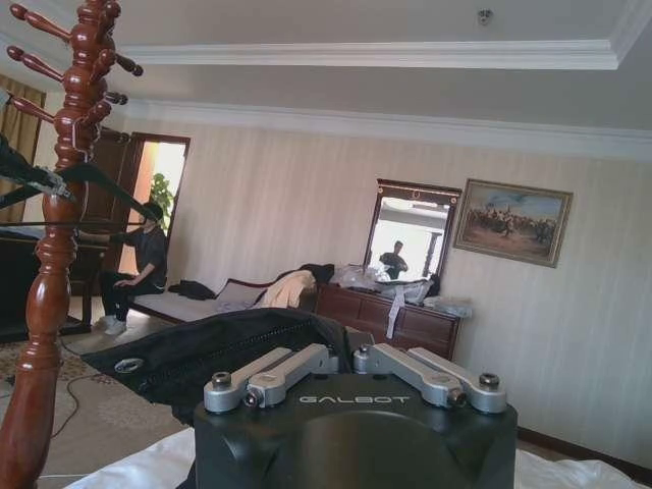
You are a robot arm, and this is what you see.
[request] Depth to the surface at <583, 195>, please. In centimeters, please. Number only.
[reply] 314.2
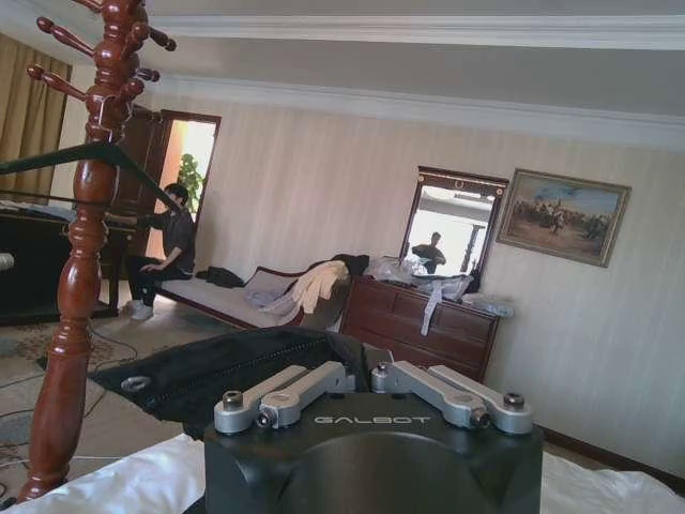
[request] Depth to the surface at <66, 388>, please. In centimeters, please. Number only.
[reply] 90.2
